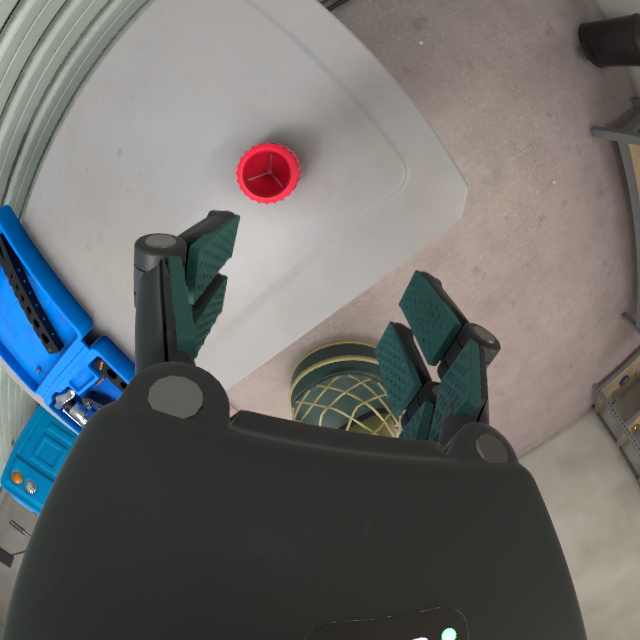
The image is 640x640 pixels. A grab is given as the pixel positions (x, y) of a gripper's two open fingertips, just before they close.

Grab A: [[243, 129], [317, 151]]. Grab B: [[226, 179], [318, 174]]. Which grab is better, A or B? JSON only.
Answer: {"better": "B", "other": "slips"}

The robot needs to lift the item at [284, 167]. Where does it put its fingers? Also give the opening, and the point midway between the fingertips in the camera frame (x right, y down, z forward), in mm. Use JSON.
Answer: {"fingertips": [[251, 137], [290, 205]], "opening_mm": 75, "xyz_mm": [-44, -136, 245]}

